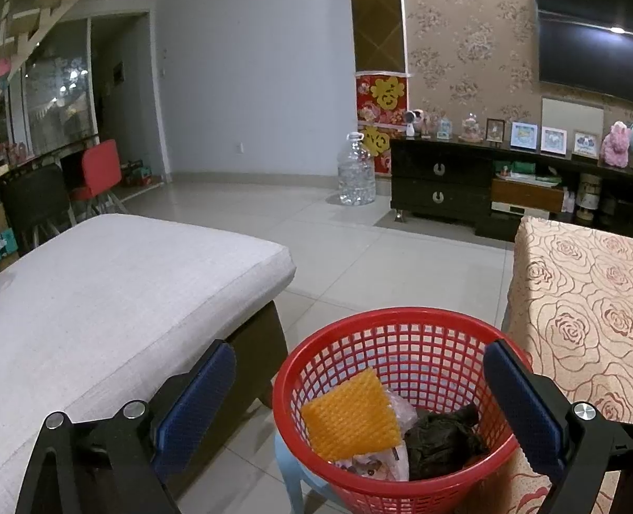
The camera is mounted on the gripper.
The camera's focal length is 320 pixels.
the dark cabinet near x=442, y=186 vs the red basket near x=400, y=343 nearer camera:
the red basket
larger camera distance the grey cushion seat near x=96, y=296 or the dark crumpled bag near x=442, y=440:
the grey cushion seat
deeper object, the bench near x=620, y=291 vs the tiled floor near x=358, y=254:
the tiled floor
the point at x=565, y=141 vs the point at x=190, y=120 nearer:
the point at x=565, y=141
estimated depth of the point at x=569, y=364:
27 cm
